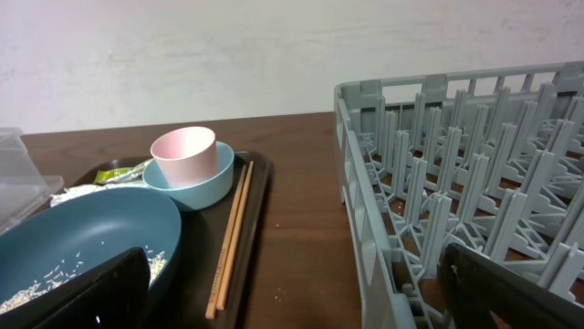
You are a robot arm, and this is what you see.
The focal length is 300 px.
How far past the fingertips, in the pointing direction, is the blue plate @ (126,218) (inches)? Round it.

9 in.

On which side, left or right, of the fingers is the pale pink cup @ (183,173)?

Left, as far as I can tell.

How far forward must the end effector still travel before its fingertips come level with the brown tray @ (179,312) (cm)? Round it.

Roughly 11 cm ahead of the tips.

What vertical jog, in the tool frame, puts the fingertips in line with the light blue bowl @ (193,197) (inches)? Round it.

Move the gripper 5 in down.

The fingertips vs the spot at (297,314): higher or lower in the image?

In the image, the fingertips appear higher than the spot at (297,314).

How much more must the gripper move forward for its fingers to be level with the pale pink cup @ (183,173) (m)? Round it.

0.23 m ahead.

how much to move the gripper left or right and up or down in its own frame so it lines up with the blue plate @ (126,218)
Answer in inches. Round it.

In the gripper's frame, pointing the fingers straight at the blue plate @ (126,218) calls for a shift of 8 in left and 5 in down.

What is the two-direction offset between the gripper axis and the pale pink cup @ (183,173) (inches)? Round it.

It's 5 in left and 3 in down in the gripper's frame.

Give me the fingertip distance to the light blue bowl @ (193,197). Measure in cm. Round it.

29 cm from the fingertips.

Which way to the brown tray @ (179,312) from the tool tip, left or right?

I'm going with left.

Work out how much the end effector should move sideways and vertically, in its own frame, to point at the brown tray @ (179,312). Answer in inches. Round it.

To center the brown tray @ (179,312) on the tool axis, the gripper moves 4 in left and 6 in down.

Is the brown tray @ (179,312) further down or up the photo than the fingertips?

The brown tray @ (179,312) is further down in the photo.

